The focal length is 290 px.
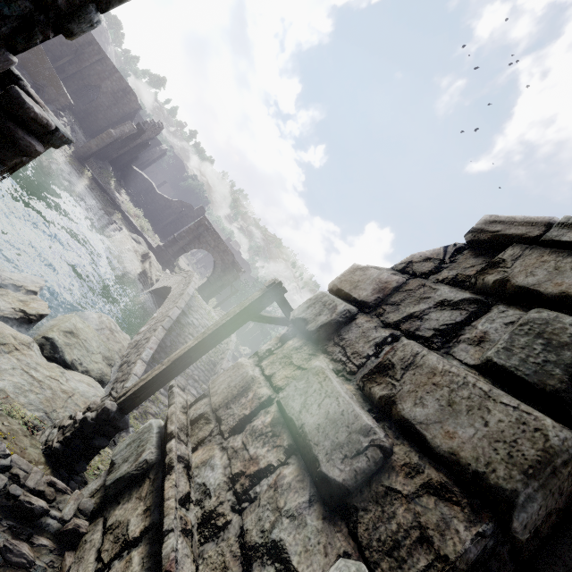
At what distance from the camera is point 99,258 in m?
19.6

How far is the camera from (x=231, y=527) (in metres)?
1.91

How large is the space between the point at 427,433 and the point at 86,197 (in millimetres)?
28518

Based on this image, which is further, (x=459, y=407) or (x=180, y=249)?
(x=180, y=249)

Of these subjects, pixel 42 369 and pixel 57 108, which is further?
pixel 57 108

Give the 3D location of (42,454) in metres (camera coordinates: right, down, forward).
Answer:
(-3.76, 2.60, 4.41)

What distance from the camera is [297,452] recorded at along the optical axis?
2.09m

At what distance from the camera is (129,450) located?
3061 mm

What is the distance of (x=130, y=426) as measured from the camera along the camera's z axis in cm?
864

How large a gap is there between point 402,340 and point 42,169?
84.9 ft

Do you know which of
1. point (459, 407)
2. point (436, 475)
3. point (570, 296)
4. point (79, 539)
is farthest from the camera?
point (79, 539)

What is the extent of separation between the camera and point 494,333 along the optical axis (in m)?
2.01

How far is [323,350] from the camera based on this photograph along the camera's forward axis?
2.83m

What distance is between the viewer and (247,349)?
140 ft

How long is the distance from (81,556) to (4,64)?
12.9ft

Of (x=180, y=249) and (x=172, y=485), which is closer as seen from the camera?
(x=172, y=485)

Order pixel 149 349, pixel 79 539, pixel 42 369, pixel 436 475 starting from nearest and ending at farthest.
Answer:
pixel 436 475
pixel 79 539
pixel 42 369
pixel 149 349

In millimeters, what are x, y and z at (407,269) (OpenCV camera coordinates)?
(1336, -182, 3154)

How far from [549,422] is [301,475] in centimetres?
145

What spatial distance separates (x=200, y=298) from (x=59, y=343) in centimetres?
1020

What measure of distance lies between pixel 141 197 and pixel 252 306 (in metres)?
35.0

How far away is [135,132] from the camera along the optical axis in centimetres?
2880

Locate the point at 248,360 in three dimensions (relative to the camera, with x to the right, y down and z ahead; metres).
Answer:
(-0.44, 0.88, 3.38)
